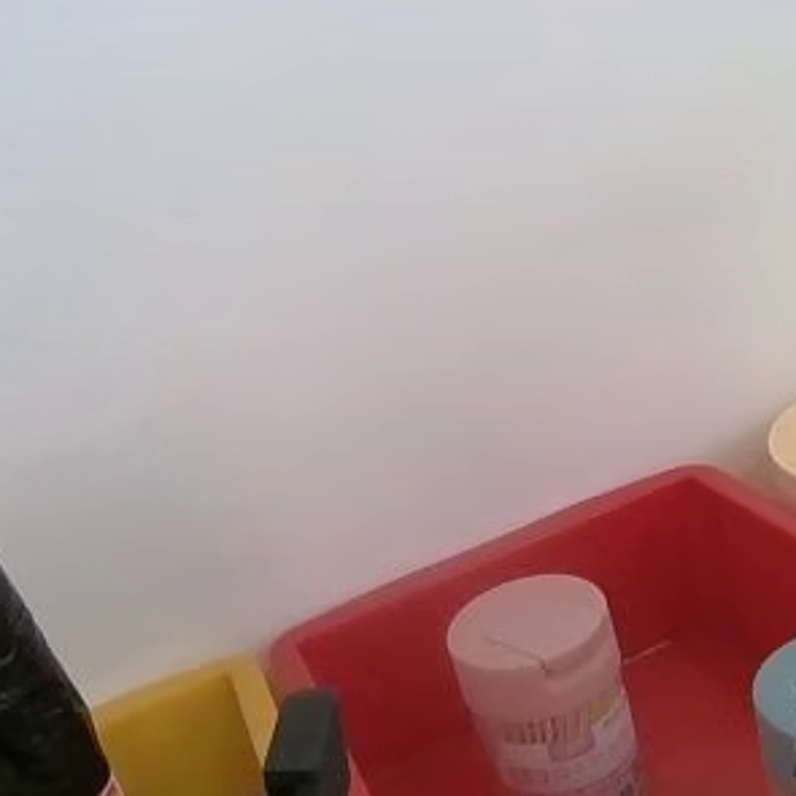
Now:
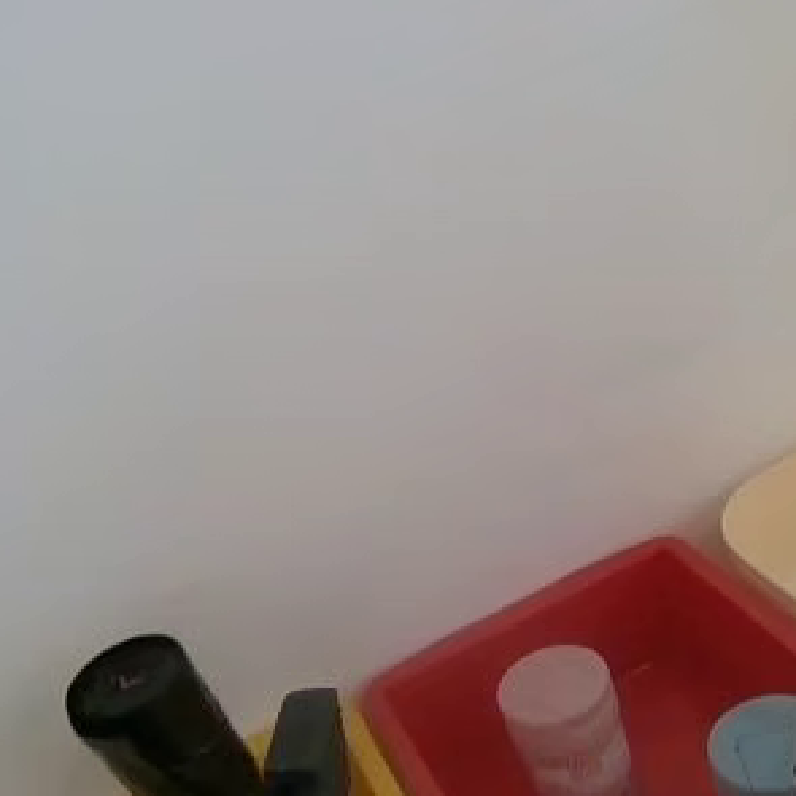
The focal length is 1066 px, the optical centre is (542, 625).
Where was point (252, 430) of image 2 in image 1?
[107, 235]
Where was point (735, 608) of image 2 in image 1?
[788, 537]
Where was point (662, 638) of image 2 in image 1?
[687, 605]
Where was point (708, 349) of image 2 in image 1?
[750, 214]
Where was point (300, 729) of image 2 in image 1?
on the gripper
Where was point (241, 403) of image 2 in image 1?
[90, 191]
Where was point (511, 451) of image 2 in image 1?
[483, 320]
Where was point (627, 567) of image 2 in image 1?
[641, 500]
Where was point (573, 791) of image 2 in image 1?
[554, 779]
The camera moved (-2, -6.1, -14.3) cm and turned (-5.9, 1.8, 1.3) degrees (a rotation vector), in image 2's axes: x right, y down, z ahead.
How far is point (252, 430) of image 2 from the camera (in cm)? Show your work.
Match in image 1: (107, 235)
Lens distortion: small
Corrected for the turn = (107, 235) rotated by (5.9, -1.8, -1.3) degrees = (36, 110)
Shift in y = 110 − 430 = -320 px
Pixels from centre = 110 − 625 = -515 px
Depth = (focal length × move down − pixels from centre × move ahead) / shift = (1066 × (-6.1) − (-515) × (-14.3)) / (-320) = (-6502.6 − 7364.5) / (-320) = -13867.1 / (-320) = 43.3 cm
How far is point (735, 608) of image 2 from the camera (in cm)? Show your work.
Match in image 1: (788, 537)
Lens distortion: small
Corrected for the turn = (788, 537) rotated by (5.9, -1.8, -1.3) degrees = (753, 421)
Shift in y = 421 − 608 = -187 px
Pixels from centre = 421 − 625 = -204 px
Depth = (focal length × move down − pixels from centre × move ahead) / shift = (1066 × (-6.1) − (-204) × (-14.3)) / (-187) = (-6502.6 − 2917.2) / (-187) = -9419.8 / (-187) = 50.4 cm
